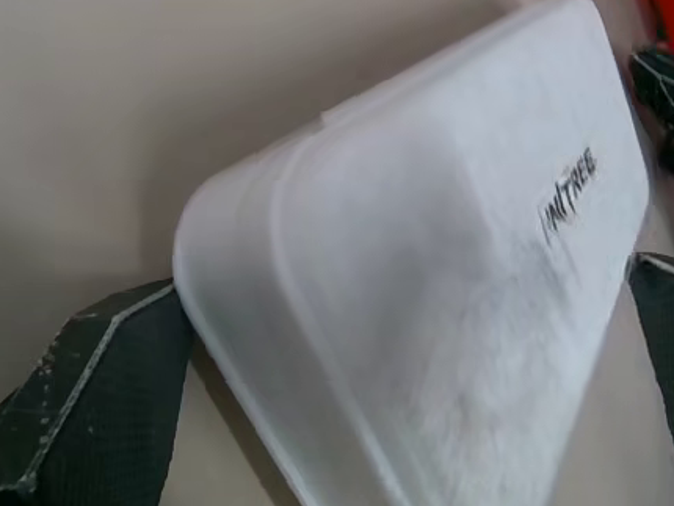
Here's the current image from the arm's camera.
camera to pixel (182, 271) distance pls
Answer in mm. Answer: 86
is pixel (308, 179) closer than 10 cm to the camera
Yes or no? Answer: Yes.
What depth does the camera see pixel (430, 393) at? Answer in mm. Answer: 93
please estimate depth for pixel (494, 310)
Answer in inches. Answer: 4
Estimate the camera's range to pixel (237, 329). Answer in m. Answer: 0.09
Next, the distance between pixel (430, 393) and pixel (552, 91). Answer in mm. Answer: 94
